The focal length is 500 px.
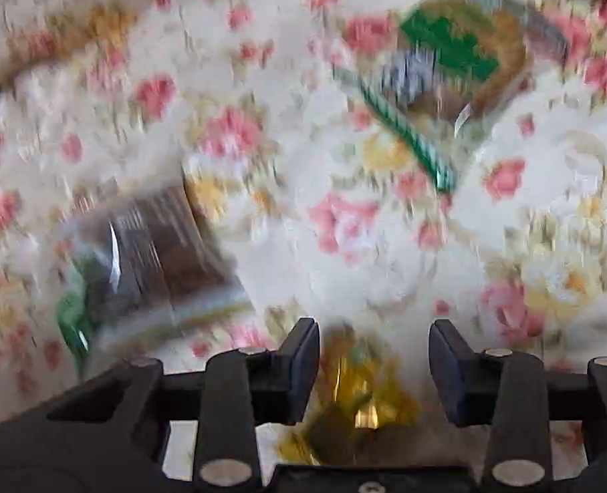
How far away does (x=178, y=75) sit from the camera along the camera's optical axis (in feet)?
0.78

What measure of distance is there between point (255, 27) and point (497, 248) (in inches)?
6.05

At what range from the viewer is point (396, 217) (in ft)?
0.62

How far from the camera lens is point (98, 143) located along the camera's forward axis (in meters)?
0.24

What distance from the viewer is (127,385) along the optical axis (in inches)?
3.42

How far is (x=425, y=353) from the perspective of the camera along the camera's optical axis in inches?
6.95

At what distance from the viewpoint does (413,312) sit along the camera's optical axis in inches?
7.11

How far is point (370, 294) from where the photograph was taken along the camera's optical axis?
0.19 metres

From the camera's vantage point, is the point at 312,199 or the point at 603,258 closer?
the point at 603,258

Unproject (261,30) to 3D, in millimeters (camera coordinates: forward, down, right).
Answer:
(225, -103, -23)

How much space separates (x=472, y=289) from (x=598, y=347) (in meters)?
0.05

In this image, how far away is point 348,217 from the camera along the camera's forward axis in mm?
195

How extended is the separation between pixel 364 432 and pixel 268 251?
81mm

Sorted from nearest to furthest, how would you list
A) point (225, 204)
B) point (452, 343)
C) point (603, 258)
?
1. point (452, 343)
2. point (603, 258)
3. point (225, 204)

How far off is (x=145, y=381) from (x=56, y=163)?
0.21 metres

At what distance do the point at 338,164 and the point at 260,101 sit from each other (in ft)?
0.16

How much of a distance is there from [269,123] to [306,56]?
0.04 m

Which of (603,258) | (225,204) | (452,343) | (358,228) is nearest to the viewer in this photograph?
(452,343)

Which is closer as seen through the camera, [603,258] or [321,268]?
[603,258]

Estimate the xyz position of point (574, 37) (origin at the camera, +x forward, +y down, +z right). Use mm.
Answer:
(174, -88, 113)

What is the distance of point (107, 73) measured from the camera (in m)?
0.26

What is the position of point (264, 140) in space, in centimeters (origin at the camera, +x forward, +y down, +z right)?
(21.3, -4.6, -1.7)
